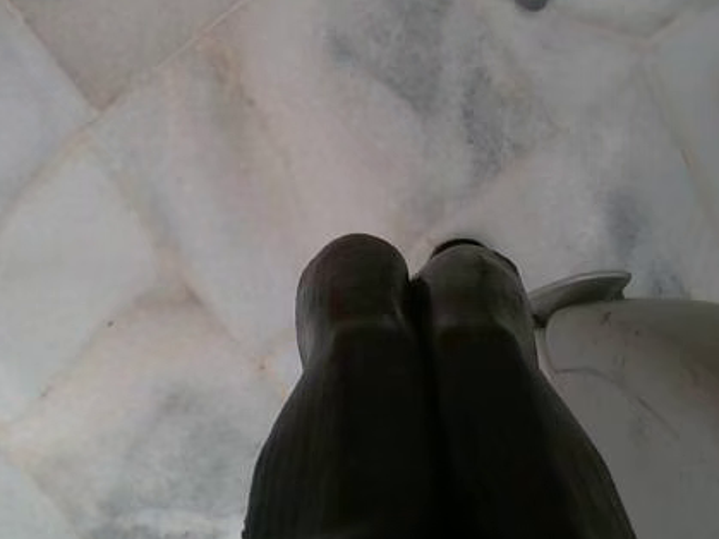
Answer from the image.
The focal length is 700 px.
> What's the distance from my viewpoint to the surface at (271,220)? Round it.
approximately 26in
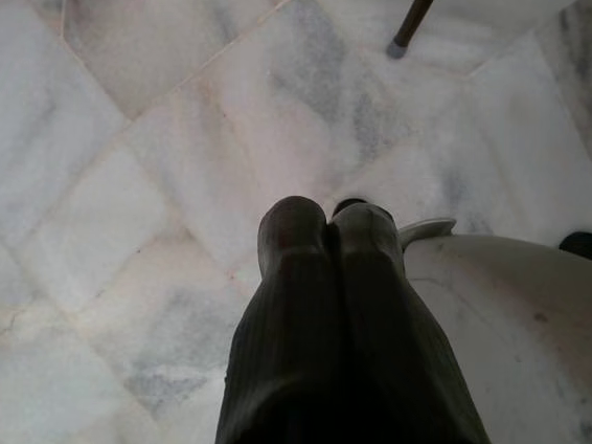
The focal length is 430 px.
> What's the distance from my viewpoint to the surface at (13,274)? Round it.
approximately 27in
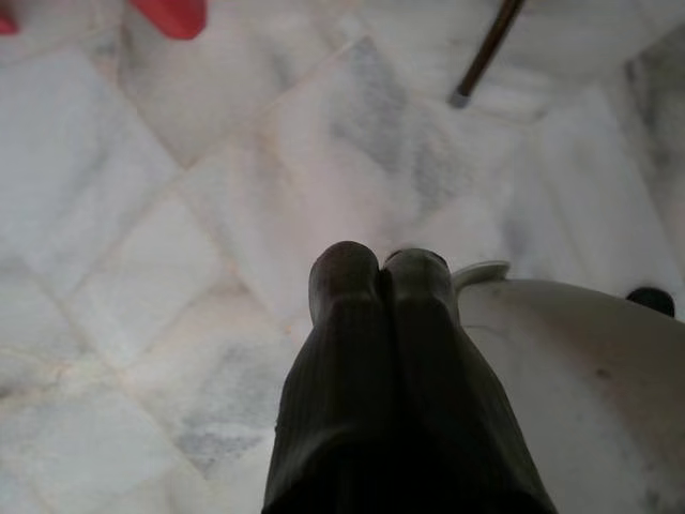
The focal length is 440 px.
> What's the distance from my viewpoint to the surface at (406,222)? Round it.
approximately 25in
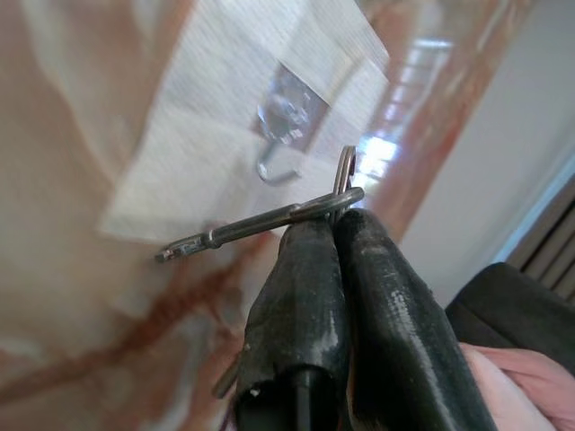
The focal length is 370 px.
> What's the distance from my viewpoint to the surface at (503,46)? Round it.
approximately 8in
